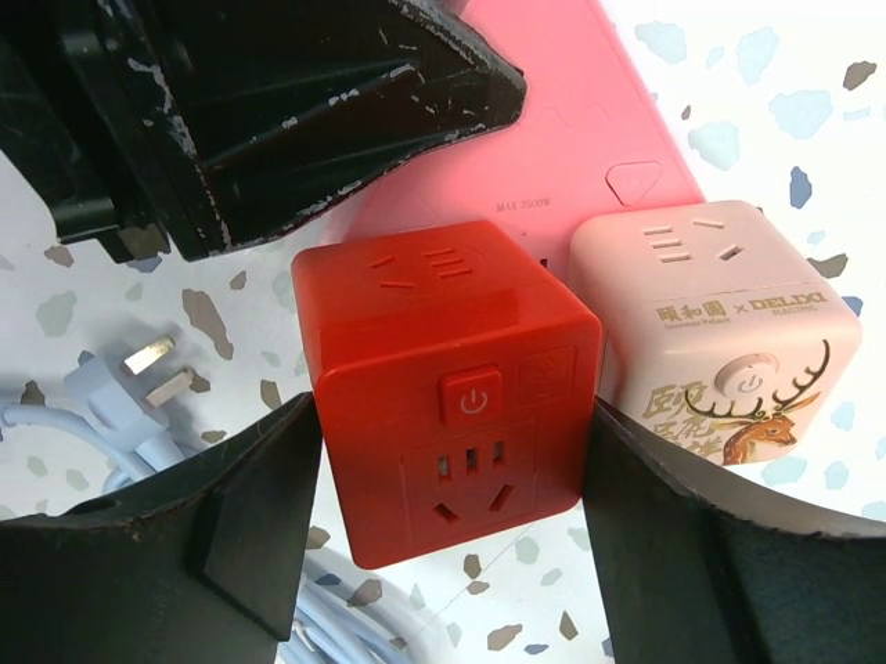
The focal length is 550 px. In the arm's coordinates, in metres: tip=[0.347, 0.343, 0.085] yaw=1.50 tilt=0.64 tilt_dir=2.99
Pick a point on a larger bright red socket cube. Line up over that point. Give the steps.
Larger bright red socket cube: at (453, 356)
Where the gripper would land: (448, 405)
Error right in the picture ≈ -0.002 m
Error up in the picture ≈ 0.025 m
Picture right, in the arm's axes = (cos(yaw), sin(yaw)) = (cos(1.50), sin(1.50)) = (0.071, 0.997)
Picture up, in the arm's axes = (-sin(yaw), cos(yaw)) = (-0.997, 0.071)
Move = error right * picture right + error up * picture up = -0.002 * (0.071, 0.997) + 0.025 * (-0.997, 0.071) = (-0.025, 0.000) m
Goal = tip + move = (0.347, 0.343) + (-0.025, 0.000) = (0.322, 0.343) m
Length of the move = sqrt((-0.025)^2 + 0.000^2) = 0.025 m
Lined up before the move (within 0.02 m)? 0.025 >= 0.02, so no
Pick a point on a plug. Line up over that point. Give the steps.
Plug: at (730, 338)
Where the gripper would land: (448, 405)
Error right in the picture ≈ 0.060 m
Error up in the picture ≈ 0.024 m
Picture right, in the arm's axes = (cos(yaw), sin(yaw)) = (cos(1.50), sin(1.50)) = (0.071, 0.997)
Picture up, in the arm's axes = (-sin(yaw), cos(yaw)) = (-0.997, 0.071)
Move = error right * picture right + error up * picture up = 0.060 * (0.071, 0.997) + 0.024 * (-0.997, 0.071) = (-0.020, 0.062) m
Goal = tip + move = (0.347, 0.343) + (-0.020, 0.062) = (0.327, 0.405) m
Length of the move = sqrt((-0.020)^2 + 0.062^2) = 0.065 m
Lined up before the move (within 0.02 m)? 0.065 >= 0.02, so no
